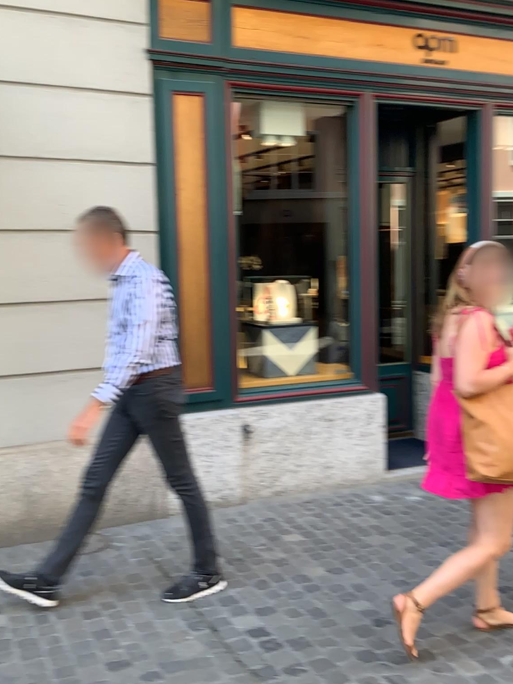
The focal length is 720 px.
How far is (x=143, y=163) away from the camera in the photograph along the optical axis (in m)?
4.21

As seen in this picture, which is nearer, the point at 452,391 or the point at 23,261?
the point at 452,391

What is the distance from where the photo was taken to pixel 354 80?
15.9ft

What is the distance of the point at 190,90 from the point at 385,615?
314 centimetres

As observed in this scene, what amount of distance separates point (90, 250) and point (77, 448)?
1449mm

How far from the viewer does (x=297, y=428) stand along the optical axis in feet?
16.0

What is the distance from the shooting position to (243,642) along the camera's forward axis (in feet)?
10.1

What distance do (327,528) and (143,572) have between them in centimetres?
115

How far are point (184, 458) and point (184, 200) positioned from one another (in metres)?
1.77

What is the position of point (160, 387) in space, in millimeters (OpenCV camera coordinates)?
(-428, 205, 3204)

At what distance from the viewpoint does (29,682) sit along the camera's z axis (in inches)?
109

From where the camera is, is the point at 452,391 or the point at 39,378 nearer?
the point at 452,391

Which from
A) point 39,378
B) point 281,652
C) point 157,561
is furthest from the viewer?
point 39,378

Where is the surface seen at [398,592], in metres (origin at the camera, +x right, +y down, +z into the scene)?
(0.68, 1.20, 3.51)

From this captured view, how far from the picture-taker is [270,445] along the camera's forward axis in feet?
15.8

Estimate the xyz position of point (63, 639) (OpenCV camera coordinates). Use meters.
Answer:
(-0.81, 1.25, 3.07)

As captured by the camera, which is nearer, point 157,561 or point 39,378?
point 157,561

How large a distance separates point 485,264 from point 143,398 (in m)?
1.58

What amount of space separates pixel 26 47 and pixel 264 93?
1579 millimetres

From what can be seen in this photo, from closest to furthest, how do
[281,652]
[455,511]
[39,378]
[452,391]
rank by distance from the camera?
[452,391] → [281,652] → [39,378] → [455,511]

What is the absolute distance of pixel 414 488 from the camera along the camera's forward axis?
4.99m

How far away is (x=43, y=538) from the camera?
162 inches

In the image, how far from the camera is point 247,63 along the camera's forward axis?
4.48 m
